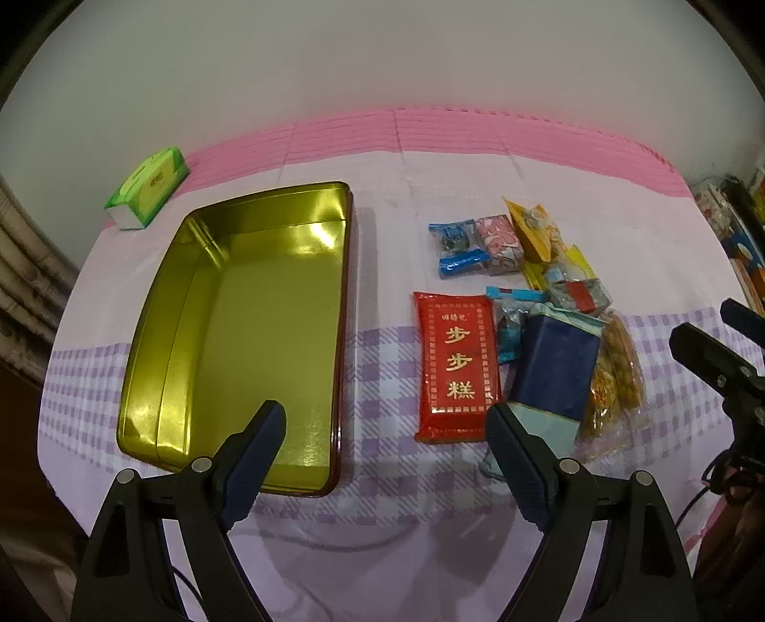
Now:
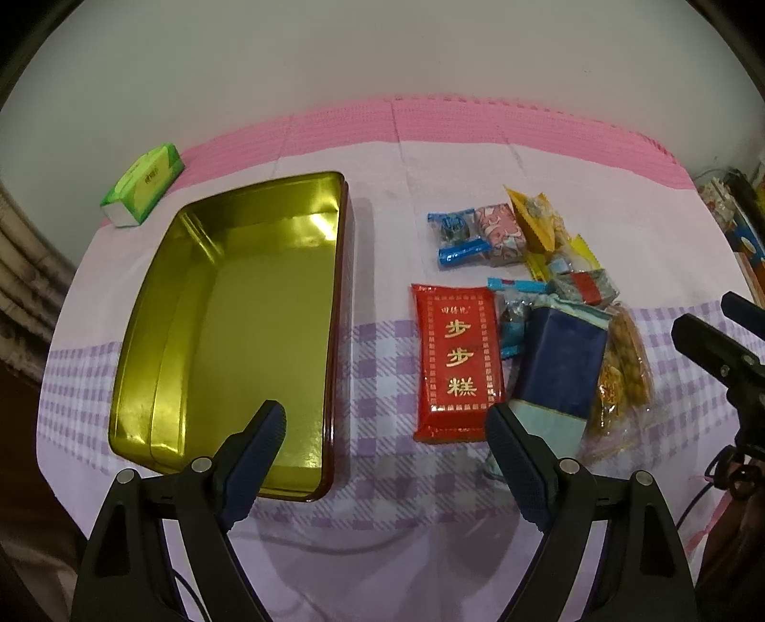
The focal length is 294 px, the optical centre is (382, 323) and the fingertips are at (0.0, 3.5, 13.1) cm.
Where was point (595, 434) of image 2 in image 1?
[587, 435]
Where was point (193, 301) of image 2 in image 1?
[199, 304]
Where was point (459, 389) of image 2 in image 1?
[458, 392]
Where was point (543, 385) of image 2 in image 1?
[537, 388]
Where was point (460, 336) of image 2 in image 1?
[459, 342]
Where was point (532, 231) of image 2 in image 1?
[530, 242]
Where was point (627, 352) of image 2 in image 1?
[619, 358]
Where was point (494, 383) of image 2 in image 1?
[491, 387]
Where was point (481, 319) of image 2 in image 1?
[480, 326]
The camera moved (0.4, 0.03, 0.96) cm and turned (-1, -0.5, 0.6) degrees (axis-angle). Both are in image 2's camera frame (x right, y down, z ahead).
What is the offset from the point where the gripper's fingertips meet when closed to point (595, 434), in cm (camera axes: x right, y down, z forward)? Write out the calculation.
Match in image 1: (587, 435)
Lens distortion: too large to triangulate
Depth by eye: about 15.0 cm
Right of the camera: about 14.3 cm
Down from the camera: about 7.4 cm
Offset = (right, down, depth) - fingertips = (14.3, 7.4, 15.0) - (0.0, 3.5, 13.1) = (14.3, 3.9, 1.9) cm
Would the fingertips close on that exact spot? no
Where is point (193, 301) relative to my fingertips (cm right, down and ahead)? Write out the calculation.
Match in image 1: (199, 304)
Lens distortion: too large to triangulate
Depth by eye: about 23.1 cm
Right of the camera: about -17.4 cm
Down from the camera: about -2.1 cm
Offset = (right, down, depth) - fingertips = (-17.4, -2.1, 23.1) - (0.0, 3.5, 13.1) = (-17.4, -5.6, 10.0) cm
Would the fingertips close on that exact spot? no
